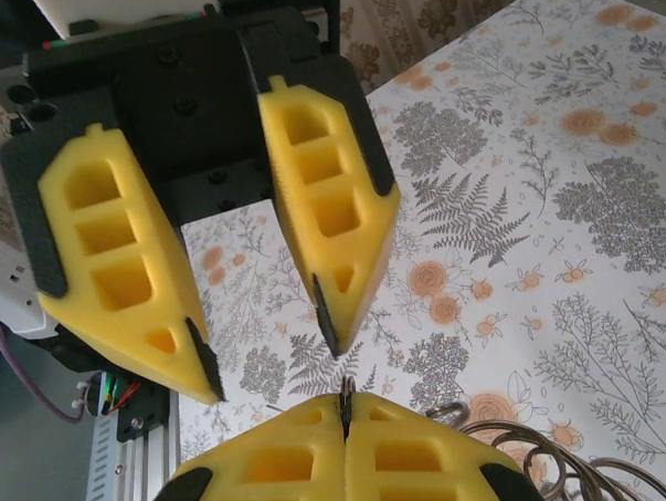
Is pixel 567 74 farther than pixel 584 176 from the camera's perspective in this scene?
Yes

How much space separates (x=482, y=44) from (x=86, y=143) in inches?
25.15

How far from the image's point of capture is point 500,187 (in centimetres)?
45.9

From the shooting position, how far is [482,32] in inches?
24.64

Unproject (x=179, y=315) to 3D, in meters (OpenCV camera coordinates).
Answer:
(-0.032, 0.014, 0.090)

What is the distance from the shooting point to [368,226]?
0.326 feet

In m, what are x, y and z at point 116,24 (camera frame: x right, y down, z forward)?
(-0.060, -0.062, 0.119)

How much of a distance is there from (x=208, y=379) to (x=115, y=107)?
6.9 cm

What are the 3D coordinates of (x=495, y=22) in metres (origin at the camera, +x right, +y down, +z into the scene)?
(0.238, -0.334, 0.625)

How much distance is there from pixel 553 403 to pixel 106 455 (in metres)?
0.494

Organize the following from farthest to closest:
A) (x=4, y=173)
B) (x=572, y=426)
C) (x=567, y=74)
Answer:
(x=567, y=74) → (x=572, y=426) → (x=4, y=173)

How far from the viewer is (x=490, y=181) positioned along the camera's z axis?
47.0 cm

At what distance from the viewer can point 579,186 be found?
416 mm

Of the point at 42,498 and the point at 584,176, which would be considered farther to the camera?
the point at 42,498

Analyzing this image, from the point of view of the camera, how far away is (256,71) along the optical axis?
4.21 inches

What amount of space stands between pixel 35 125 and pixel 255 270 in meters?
0.474

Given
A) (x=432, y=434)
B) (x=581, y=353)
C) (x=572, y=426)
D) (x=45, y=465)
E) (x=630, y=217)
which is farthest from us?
(x=45, y=465)

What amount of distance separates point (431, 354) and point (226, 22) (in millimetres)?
342

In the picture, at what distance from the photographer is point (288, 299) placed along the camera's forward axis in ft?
1.683

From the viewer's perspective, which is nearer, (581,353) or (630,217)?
(581,353)

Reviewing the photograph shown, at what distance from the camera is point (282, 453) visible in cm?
7.0

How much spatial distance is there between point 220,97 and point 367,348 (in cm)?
34.1

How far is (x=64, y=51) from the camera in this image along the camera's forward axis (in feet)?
0.344
